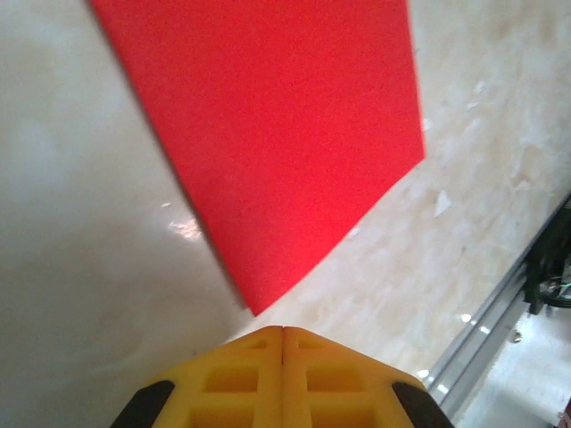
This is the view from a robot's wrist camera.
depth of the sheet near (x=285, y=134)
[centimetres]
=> 9.7 centimetres
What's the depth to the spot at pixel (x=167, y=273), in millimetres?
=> 84 millimetres
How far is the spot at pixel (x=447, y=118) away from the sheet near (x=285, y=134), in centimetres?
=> 9.1 centimetres
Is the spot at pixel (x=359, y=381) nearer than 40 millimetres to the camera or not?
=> No
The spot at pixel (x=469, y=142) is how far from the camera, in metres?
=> 0.169 metres
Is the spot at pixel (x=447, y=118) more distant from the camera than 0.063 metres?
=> Yes
